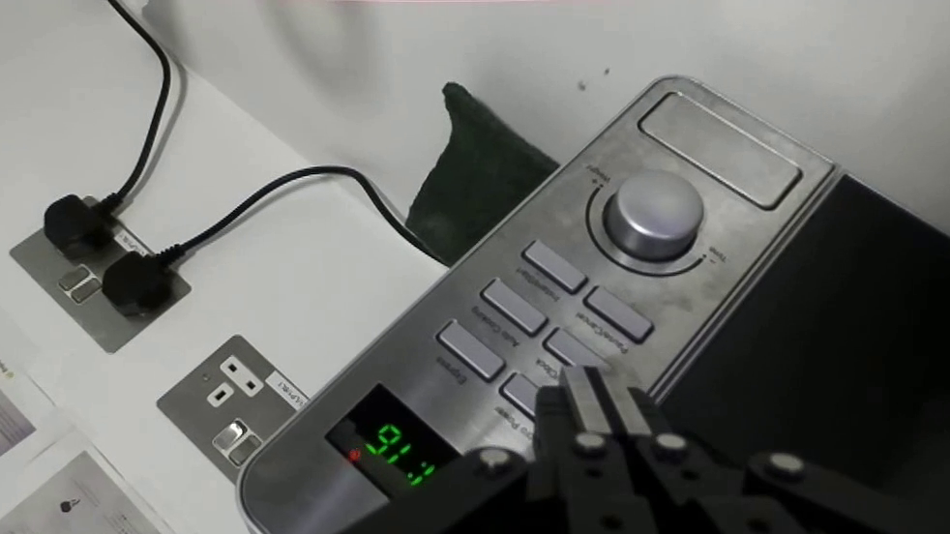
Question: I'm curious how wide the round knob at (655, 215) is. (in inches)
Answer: 1.2 in

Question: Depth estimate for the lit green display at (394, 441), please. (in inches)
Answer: 7.9 in

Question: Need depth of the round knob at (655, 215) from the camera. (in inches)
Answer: 8.8 in

